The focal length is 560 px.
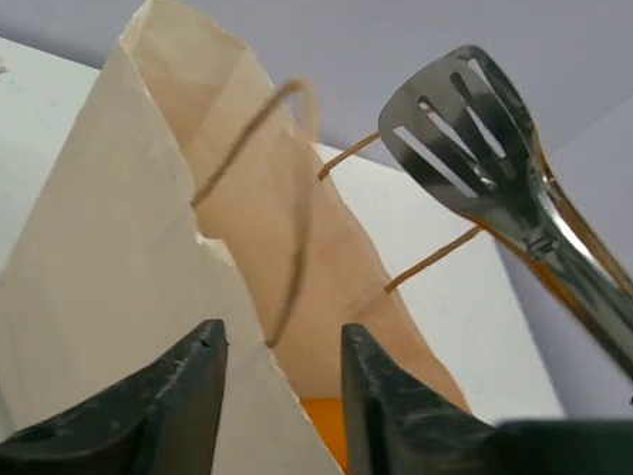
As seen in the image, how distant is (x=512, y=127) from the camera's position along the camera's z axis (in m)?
0.21

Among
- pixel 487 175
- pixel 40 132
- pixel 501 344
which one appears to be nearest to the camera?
pixel 487 175

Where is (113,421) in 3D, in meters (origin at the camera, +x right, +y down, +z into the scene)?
(-0.030, 0.027, 0.080)

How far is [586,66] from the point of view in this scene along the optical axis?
2.808 feet

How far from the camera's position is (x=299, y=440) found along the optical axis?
215 millimetres

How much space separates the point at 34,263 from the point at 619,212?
86.7 centimetres

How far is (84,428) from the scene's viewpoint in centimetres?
7.6

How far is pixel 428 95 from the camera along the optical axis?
8.48 inches

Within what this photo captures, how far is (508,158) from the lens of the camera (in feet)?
0.70

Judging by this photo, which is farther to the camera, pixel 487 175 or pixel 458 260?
pixel 458 260

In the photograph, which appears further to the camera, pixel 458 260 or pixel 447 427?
pixel 458 260

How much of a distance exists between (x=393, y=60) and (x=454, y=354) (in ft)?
1.38

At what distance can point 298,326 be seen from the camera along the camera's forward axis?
33.6cm

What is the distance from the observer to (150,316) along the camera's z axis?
0.27 meters

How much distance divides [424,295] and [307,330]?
0.52 m

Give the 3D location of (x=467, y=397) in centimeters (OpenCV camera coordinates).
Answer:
(20.6, 21.9, 75.6)

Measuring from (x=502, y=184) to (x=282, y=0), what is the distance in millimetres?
541

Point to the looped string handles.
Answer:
(303, 188)
